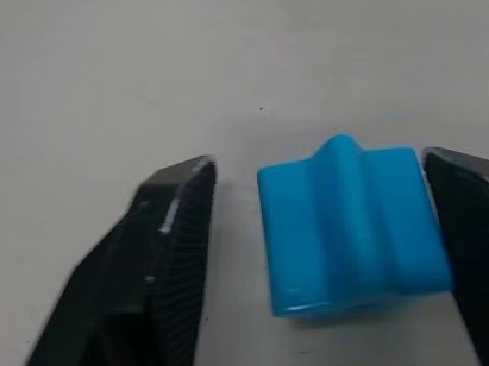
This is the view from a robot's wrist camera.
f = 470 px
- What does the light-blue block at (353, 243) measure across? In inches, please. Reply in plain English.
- Just about 1.2 inches.
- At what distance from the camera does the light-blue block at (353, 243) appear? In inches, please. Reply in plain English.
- About 3.1 inches.
